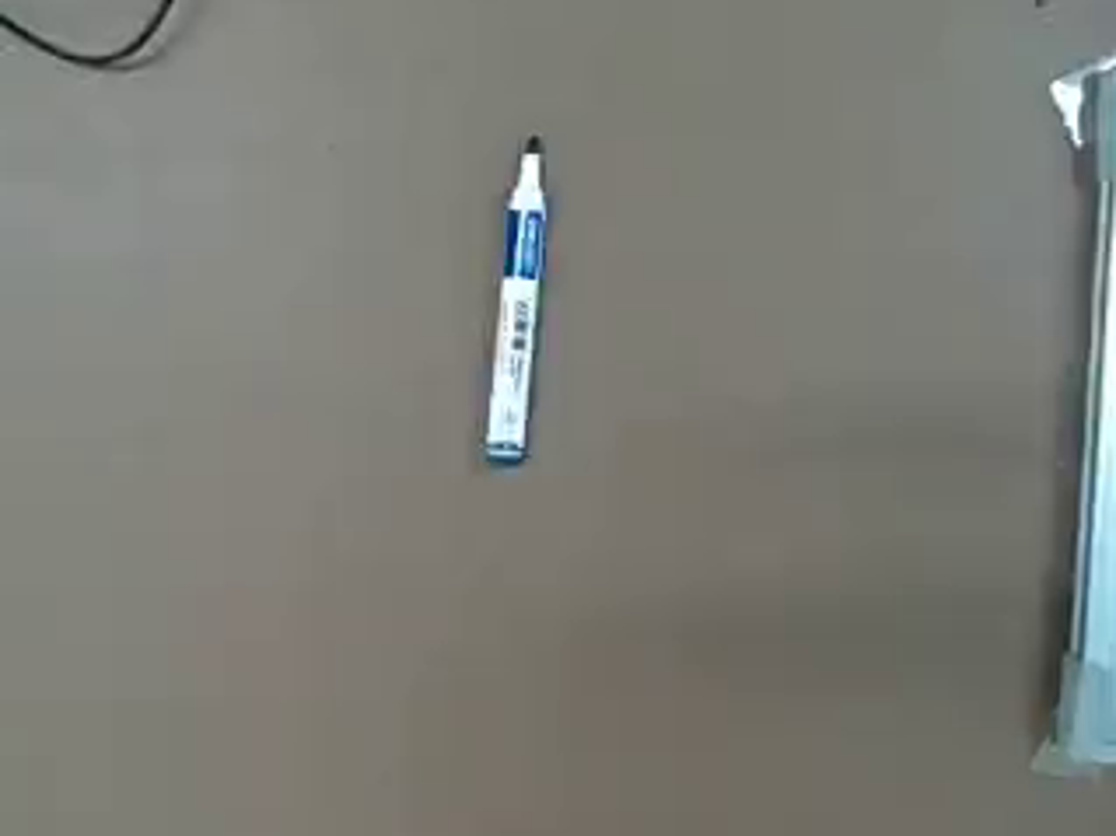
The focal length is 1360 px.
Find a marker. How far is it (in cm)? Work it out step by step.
Location: (530, 211)
Endpoints: (504, 461), (535, 137)
Span in the image = sqrt((535 - 504)^2 + (461 - 137)^2) = 325 px
Real span ≈ 13.6 cm
Depth = focal length * real span / span in the image = 1360 * 13.6 / 325 = 56.9 cm
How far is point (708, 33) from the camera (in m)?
0.560
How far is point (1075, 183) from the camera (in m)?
0.563
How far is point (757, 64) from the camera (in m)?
0.561
